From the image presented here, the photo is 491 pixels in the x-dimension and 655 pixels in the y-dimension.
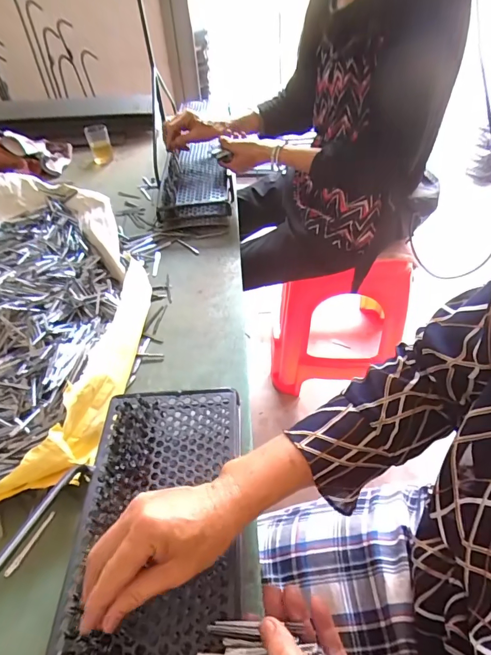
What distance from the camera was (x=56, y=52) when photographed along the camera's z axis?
1657 mm

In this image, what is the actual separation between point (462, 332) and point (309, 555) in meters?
0.29

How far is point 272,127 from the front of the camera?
1.20m

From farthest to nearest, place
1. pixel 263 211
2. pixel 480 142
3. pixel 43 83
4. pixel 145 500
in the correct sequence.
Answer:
pixel 480 142, pixel 43 83, pixel 263 211, pixel 145 500

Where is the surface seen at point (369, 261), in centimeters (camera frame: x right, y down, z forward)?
(28.9, -15.5, 94.4)

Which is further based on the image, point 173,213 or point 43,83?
point 43,83

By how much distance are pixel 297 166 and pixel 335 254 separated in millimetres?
205

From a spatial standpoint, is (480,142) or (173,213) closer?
(173,213)

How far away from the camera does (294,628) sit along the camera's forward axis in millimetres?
298

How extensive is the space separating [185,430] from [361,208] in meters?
0.62

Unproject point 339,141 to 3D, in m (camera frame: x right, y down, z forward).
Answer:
(0.186, -0.366, 0.800)

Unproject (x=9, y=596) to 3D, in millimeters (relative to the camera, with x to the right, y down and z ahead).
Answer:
(-234, 266, 402)

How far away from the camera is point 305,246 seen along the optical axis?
0.90 metres

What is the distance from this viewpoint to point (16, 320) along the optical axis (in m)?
0.62

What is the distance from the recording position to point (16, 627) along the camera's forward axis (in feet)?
1.24

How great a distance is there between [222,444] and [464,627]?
9.75 inches

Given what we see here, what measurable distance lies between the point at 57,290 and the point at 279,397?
30.64 inches

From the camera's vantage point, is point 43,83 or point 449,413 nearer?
point 449,413

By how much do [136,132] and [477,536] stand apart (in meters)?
1.39

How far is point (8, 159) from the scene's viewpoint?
1121mm

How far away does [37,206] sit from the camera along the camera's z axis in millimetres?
941

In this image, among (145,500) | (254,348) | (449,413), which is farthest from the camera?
(254,348)

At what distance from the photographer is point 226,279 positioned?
747 millimetres
